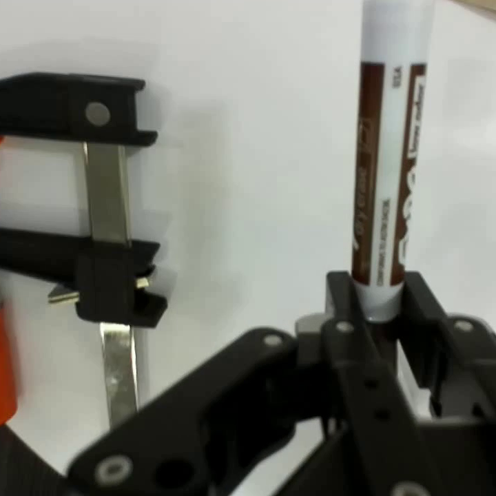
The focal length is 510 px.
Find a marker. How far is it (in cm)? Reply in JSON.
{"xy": [390, 172], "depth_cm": 13.0}
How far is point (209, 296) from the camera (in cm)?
26.9
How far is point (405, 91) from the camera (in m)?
0.12
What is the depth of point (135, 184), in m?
0.24
